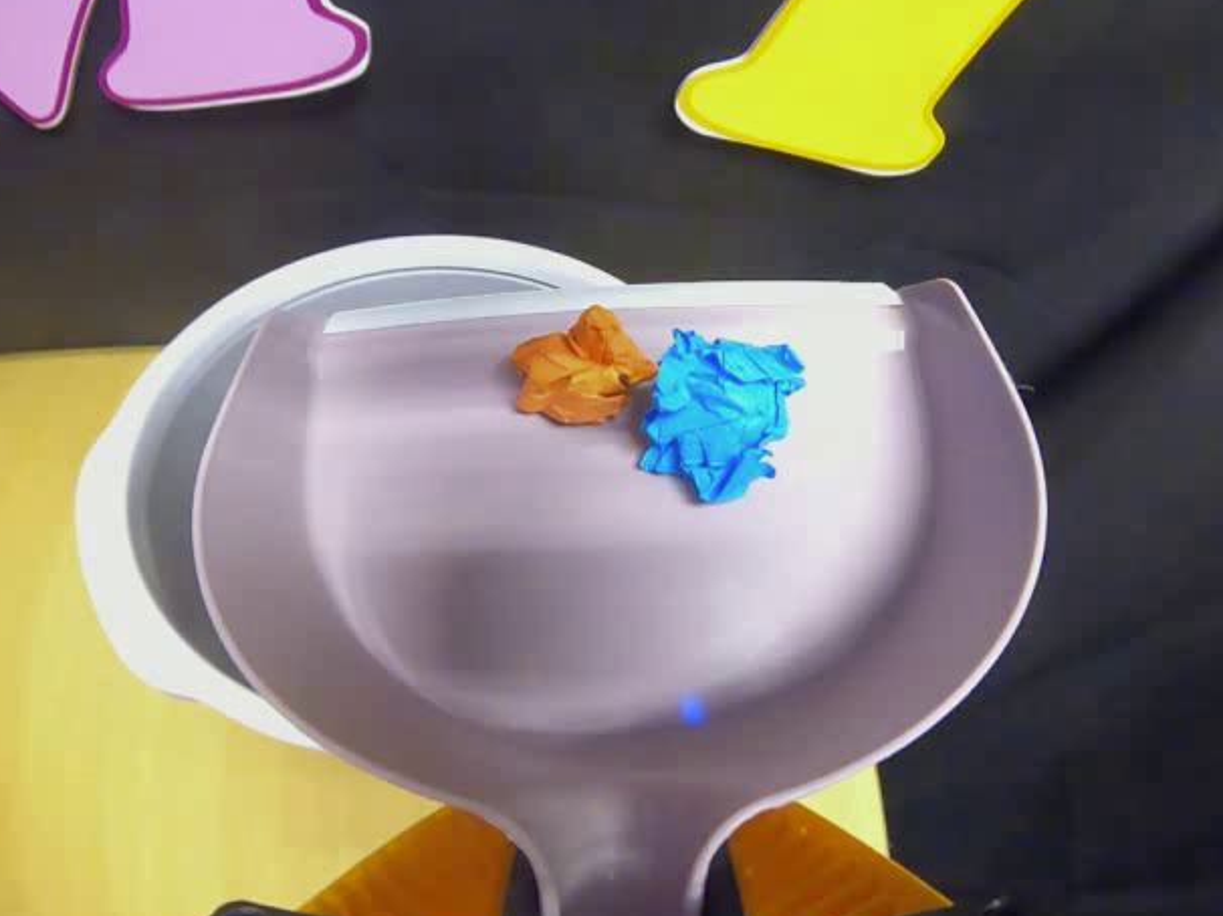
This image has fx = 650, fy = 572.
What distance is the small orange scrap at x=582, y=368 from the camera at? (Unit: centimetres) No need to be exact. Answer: 16cm.
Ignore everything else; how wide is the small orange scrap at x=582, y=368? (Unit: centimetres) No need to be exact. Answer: 4cm.
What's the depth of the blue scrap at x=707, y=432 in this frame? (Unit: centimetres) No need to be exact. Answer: 16cm.
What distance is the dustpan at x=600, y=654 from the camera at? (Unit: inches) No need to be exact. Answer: 6in.
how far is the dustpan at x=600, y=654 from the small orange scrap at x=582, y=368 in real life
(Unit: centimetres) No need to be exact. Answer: 8cm.
